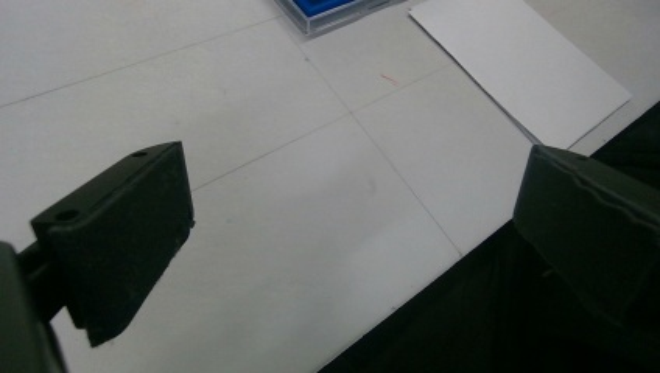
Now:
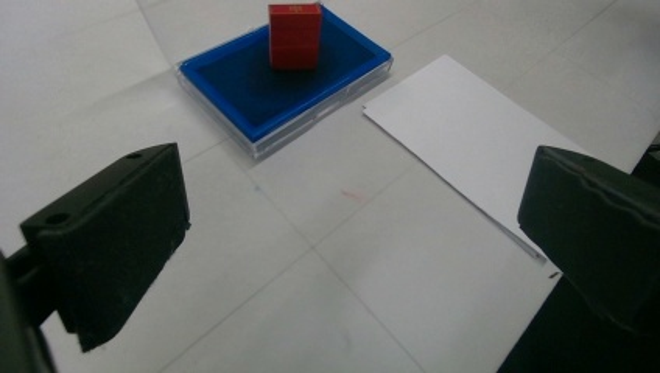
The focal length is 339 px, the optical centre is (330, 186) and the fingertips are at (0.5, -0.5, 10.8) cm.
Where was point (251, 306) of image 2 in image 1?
[294, 146]
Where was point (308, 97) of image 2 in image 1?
out of view
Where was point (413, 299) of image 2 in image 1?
[432, 166]
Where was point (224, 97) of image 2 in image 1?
out of view
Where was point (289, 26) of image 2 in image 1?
out of view
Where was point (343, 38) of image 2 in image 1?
out of view
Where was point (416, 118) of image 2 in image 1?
[457, 26]
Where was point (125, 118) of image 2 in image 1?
out of view
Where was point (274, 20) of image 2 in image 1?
out of view
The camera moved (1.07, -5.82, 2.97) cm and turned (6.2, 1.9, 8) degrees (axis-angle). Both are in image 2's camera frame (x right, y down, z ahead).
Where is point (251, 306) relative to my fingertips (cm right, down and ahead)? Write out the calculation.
In image 1: (294, 146)
Lens distortion: small
Without the rotation = (294, 146) rotated by (-6.2, -1.9, -8) degrees = (280, 189)
Disparity in y = 189 - 306 = -117 px
Pixels from centre = 189 - 186 = 3 px
Depth = (focal length * move down - pixels from centre * move ahead) / disparity = (339 * (-5.82) - 3 * 2.97) / (-117) = (-1972.98 - 8.91) / (-117) = -1981.89 / (-117) = 16.9 cm
Right of the camera = (x - centre x) * depth / focal length = (251 - 330) * 16.9 / 339 = -3.9 cm
Down from the camera = (y - centre y) * depth / focal length = (306 - 186) * 16.9 / 339 = 6.0 cm
From the fingertips = (right, down, depth) - fingertips = (-3.9, 6.0, 16.9) - (0.5, -0.5, 10.8) = (-4.4, 6.5, 6.1) cm
Between the fingers? no
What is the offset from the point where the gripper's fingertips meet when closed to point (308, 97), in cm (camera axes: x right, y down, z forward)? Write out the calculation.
In image 1: out of view, so can't triangulate
Estimated depth ~ 22.8 cm
Right of the camera = (x - centre x) * depth / focal length = (308 - 330) * 22.8 / 339 = -1.5 cm
Down from the camera = (y - centre y) * depth / focal length = (97 - 186) * 22.8 / 339 = -6.0 cm
From the fingertips = (right, down, depth) - fingertips = (-1.5, -6.0, 22.8) - (0.5, -0.5, 10.8) = (-2.0, -5.5, 12.0) cm
Between the fingers? no
